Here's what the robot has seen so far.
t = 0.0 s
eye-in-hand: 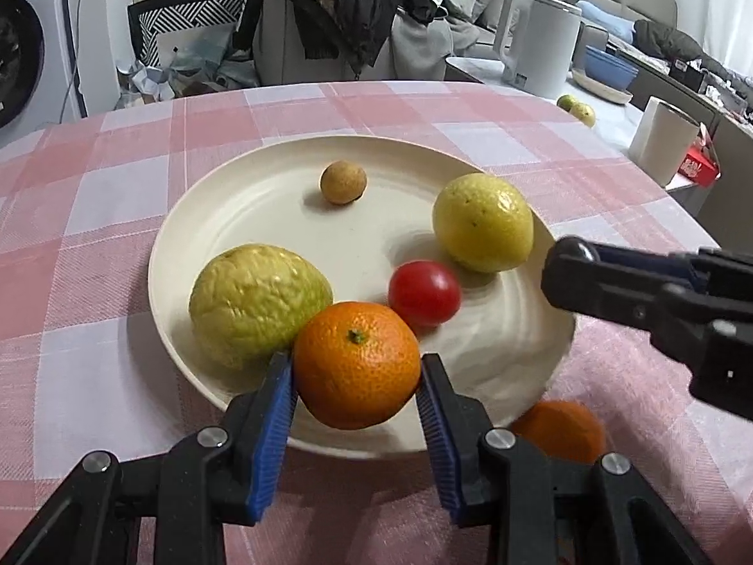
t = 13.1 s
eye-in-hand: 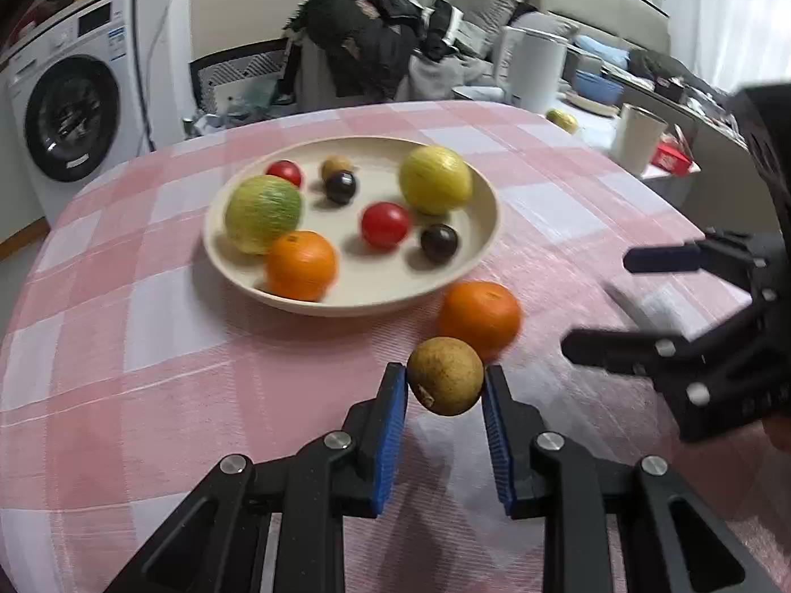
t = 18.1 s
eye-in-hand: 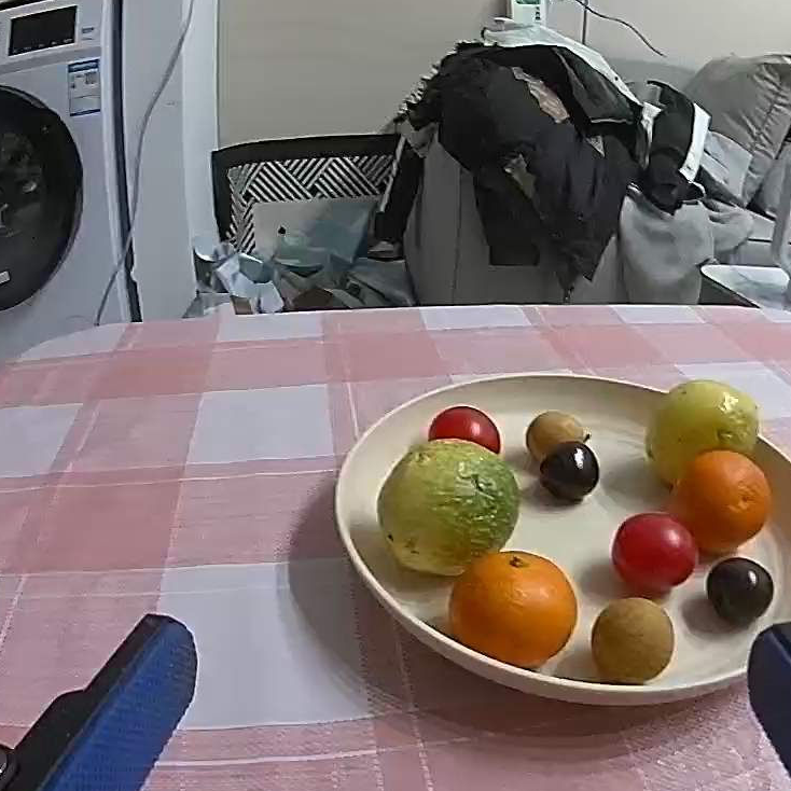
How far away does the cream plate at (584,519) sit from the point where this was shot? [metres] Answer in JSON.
{"result_m": 0.272}
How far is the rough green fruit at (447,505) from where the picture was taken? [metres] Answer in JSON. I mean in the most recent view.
{"result_m": 0.212}
